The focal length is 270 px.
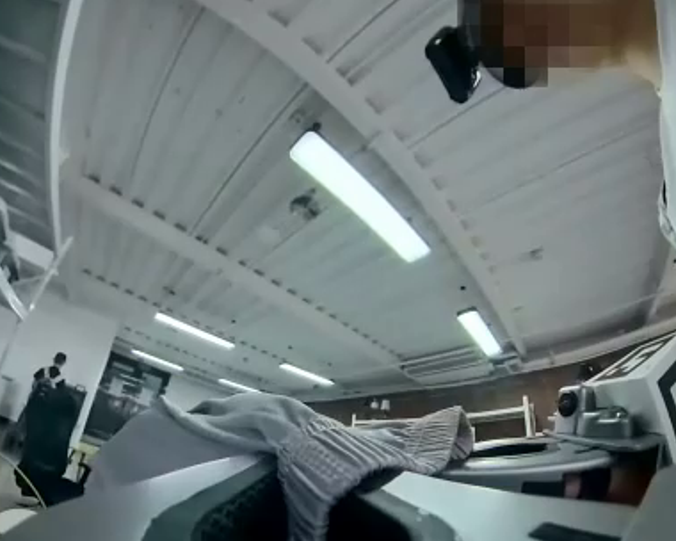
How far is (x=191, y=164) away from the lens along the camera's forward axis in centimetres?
183.6

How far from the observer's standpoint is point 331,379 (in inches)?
175.75

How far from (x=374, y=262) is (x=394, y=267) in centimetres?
20.4

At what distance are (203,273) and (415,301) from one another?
245.1 cm

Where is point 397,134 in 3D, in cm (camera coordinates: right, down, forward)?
(38.8, -85.9, 166.9)

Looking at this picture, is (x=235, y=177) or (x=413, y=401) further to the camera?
(x=413, y=401)

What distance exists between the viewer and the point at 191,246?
238.8 centimetres

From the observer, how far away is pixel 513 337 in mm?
3107

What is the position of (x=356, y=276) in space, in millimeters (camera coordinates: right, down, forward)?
(195, 62, 2817)

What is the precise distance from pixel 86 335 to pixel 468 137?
555.5 cm

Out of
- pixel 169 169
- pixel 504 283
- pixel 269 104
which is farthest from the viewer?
pixel 504 283

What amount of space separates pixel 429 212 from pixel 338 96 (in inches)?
37.72

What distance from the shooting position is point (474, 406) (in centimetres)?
371.3

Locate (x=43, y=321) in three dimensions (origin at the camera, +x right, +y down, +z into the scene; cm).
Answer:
(-467.1, 61.5, 271.1)

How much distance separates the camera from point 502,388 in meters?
3.623

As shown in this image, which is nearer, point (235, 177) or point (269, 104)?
point (269, 104)

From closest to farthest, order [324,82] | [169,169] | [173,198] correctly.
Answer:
[324,82] → [169,169] → [173,198]

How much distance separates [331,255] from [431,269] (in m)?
0.975

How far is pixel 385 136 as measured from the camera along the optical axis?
1.505 m

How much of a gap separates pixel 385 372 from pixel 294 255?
291.3 cm

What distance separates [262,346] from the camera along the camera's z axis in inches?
168.21

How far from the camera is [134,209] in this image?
206.4 centimetres

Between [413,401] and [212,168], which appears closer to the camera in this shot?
[212,168]
